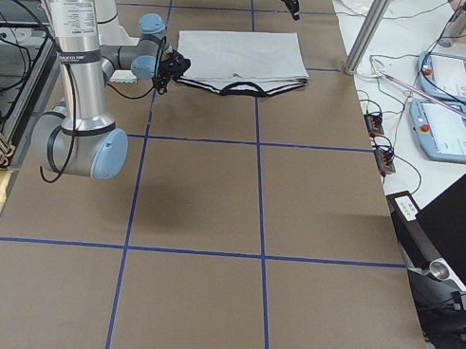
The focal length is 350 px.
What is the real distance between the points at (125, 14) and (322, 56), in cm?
92.1
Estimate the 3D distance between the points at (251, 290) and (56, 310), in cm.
52.4
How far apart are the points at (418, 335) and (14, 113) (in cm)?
231.1
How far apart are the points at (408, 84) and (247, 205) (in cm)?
98.9
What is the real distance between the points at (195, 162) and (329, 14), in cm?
106.7
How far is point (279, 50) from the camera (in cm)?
150.4
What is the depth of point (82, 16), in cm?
66.5
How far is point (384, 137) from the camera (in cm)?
137.5
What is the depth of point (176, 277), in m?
0.972
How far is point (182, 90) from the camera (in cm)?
139.0
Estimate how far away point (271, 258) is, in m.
1.001
